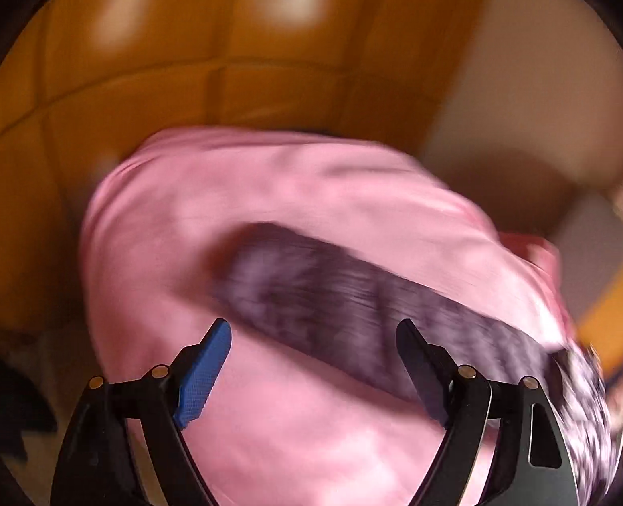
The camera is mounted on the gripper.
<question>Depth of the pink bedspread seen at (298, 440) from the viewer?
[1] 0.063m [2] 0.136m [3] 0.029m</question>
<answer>[2]</answer>
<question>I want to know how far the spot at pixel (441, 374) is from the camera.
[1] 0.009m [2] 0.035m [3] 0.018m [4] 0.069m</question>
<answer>[4]</answer>
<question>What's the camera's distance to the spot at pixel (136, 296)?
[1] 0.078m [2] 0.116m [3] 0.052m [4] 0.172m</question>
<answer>[4]</answer>
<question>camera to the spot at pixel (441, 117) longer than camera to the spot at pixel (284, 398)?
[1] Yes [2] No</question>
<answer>[1]</answer>
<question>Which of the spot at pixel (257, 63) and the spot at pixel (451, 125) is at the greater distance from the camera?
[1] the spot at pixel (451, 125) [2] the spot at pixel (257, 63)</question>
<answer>[1]</answer>
